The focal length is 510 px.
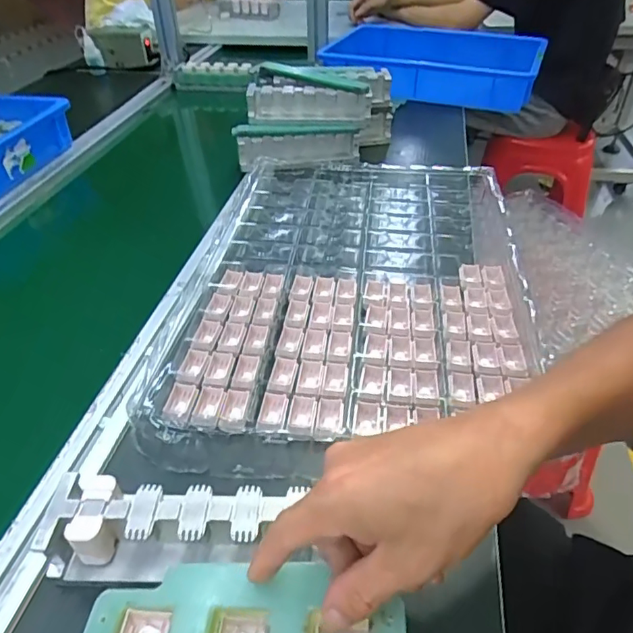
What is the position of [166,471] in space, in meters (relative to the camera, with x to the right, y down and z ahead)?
(-0.116, 0.119, 0.394)

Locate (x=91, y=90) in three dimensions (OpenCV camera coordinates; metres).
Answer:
(-0.573, -0.577, 1.301)

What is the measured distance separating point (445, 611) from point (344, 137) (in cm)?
67.3

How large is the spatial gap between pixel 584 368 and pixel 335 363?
21.6 centimetres

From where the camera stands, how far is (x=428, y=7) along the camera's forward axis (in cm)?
144.3

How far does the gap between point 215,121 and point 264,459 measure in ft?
3.41

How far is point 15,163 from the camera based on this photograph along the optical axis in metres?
0.78

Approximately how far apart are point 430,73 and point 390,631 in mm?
975

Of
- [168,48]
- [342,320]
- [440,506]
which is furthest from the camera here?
[168,48]

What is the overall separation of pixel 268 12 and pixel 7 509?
1.53m

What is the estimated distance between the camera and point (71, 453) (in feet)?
1.33

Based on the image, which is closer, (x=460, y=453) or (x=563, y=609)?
(x=460, y=453)

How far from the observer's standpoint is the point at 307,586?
0.926 feet

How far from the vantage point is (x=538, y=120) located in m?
1.48

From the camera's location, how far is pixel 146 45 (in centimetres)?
123.6

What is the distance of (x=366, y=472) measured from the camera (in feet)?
0.81

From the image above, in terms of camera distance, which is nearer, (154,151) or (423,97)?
(423,97)

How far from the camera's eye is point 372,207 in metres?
0.69

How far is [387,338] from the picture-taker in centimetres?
49.2

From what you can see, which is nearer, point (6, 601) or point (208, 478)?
point (6, 601)

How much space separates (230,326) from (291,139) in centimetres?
41.0

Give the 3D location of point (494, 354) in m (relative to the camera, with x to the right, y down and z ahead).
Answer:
(0.167, 0.036, 0.477)

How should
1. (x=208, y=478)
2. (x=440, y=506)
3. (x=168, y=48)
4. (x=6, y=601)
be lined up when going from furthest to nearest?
(x=168, y=48) → (x=208, y=478) → (x=6, y=601) → (x=440, y=506)
